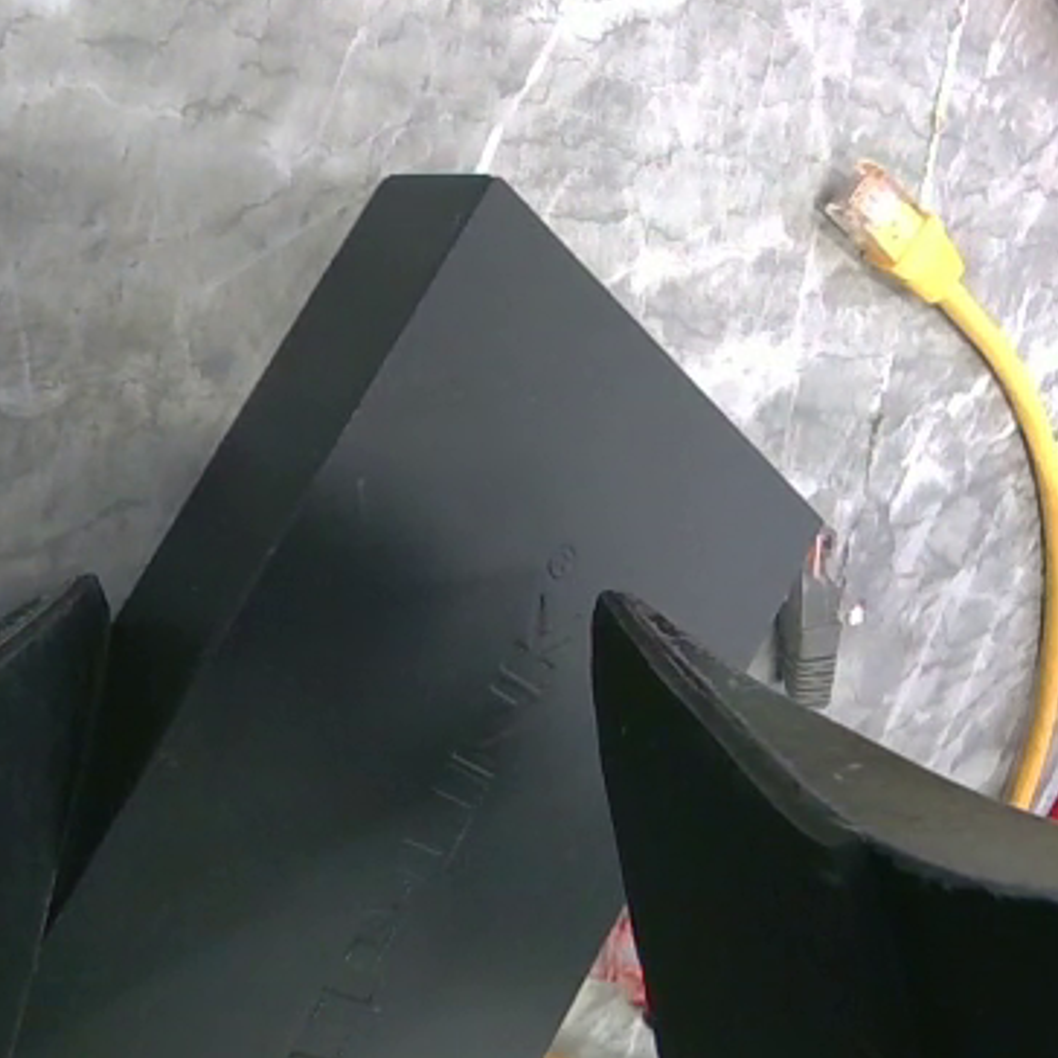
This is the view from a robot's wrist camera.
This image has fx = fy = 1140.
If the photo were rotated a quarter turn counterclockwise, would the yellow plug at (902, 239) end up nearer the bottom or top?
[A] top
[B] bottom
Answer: [A] top
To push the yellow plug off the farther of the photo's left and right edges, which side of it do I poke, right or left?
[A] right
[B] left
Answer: [A] right
